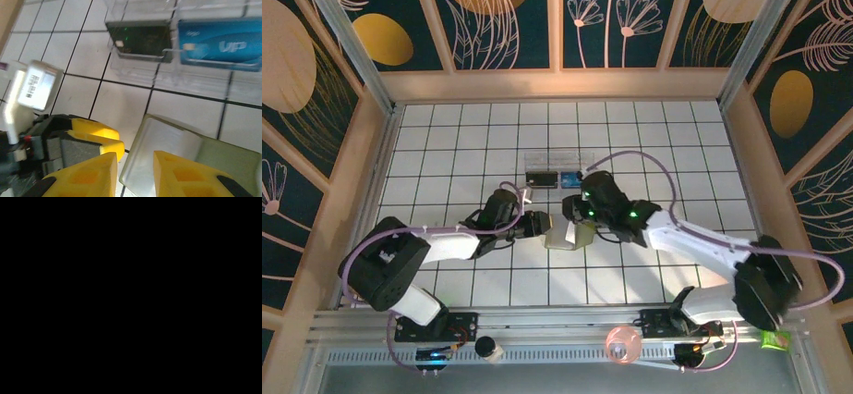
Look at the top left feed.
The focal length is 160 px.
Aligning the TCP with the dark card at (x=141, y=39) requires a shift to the right.
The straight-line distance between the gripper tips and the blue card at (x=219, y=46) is 0.150 m.
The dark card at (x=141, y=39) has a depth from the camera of 0.207 m.
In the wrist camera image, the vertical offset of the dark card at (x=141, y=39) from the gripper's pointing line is 0.050 m up.
